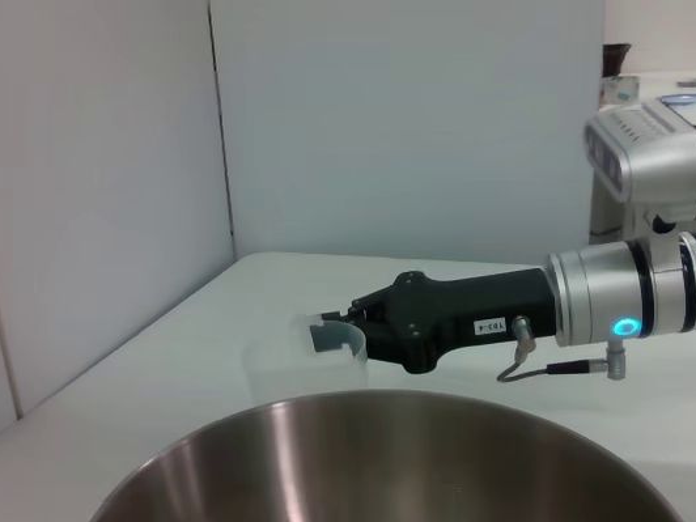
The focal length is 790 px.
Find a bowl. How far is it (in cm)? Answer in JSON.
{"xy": [406, 491], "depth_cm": 39.4}
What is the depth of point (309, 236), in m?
0.914
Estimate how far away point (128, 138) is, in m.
0.697
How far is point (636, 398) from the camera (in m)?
0.555
